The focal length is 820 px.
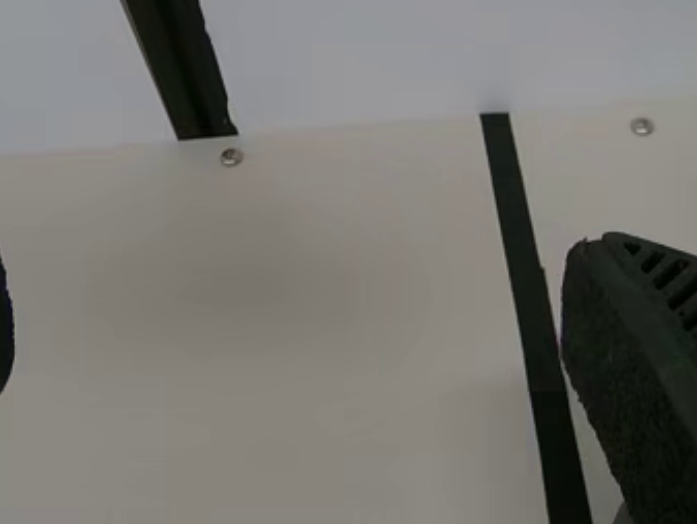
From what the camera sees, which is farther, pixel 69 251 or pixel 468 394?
pixel 69 251

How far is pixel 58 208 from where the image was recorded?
499 millimetres

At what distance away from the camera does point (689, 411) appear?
0.258 feet

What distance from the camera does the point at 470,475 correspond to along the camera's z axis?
0.396 metres

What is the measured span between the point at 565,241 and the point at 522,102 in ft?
0.327

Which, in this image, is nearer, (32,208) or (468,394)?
(468,394)

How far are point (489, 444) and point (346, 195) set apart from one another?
0.554 ft

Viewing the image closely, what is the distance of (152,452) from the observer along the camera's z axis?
414mm

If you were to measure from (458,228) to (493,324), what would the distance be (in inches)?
2.48

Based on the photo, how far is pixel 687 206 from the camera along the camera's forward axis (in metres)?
0.465

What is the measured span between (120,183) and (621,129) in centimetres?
31.2

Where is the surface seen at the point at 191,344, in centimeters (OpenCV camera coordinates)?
(-8.5, 4.4, 44.4)

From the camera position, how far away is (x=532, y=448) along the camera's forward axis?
15.77 inches

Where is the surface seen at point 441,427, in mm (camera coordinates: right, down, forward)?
(46, 81, 409)

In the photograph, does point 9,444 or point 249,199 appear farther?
point 249,199

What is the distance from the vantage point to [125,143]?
1.711 ft

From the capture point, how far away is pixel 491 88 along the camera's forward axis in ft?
1.615

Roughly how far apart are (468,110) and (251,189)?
0.476 ft

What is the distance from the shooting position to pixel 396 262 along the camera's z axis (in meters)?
0.461

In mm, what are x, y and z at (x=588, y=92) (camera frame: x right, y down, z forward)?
(149, -105, 499)
